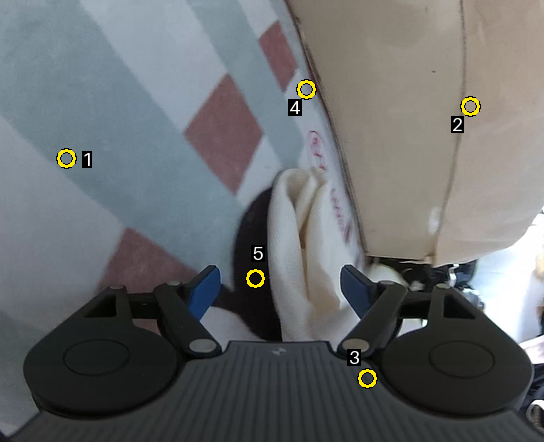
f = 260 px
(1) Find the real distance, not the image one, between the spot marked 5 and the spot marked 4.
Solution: 24.1 centimetres
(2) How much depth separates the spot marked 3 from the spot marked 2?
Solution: 23.3 centimetres
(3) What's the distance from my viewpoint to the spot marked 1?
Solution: 8.2 centimetres
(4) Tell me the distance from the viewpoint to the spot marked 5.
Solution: 22.5 centimetres
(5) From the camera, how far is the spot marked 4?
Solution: 30.9 centimetres
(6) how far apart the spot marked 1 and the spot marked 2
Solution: 45.7 centimetres
